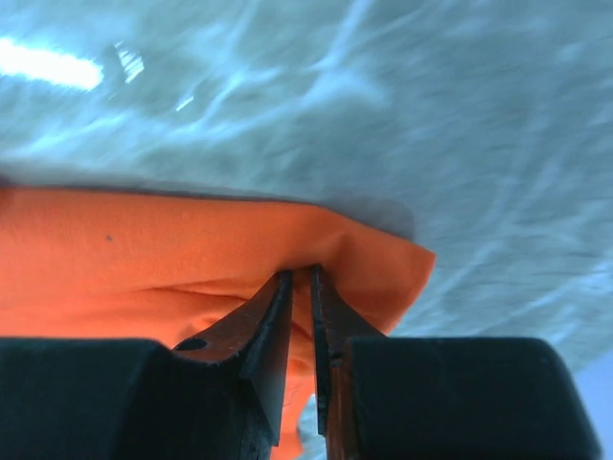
Q1. Robot, how far are your fingertips from the orange cloth @ column 97, row 264 in m?
A1. That's about 0.072 meters.

